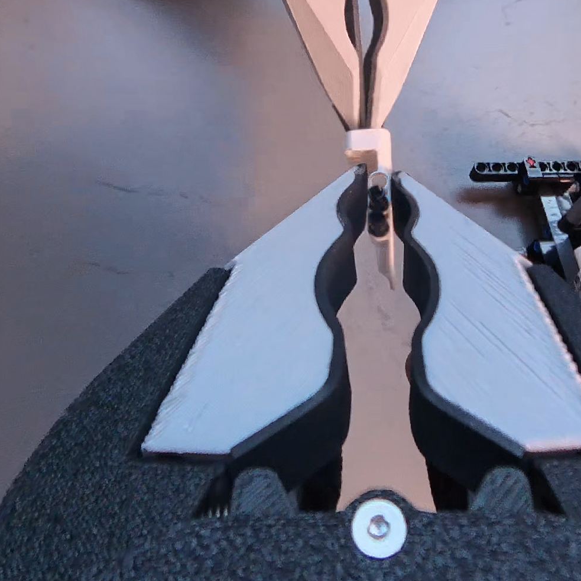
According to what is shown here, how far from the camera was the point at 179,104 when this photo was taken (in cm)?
23.7

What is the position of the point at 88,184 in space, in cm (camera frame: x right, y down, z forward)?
(-8.6, -4.9, 22.6)

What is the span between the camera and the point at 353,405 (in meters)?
0.199

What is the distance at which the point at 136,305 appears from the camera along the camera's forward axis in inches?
8.34

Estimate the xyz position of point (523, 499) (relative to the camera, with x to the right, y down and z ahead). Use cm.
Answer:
(2.9, 2.5, 5.7)

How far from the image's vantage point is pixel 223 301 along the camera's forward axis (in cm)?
9.3

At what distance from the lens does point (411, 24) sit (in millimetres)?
142

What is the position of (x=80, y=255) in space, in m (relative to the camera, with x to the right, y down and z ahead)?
(-0.083, -0.017, 0.218)

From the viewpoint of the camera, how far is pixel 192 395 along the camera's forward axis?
7.7cm

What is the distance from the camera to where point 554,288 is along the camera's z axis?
0.273ft

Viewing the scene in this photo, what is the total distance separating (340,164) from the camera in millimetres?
228

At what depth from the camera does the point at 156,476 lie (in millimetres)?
69
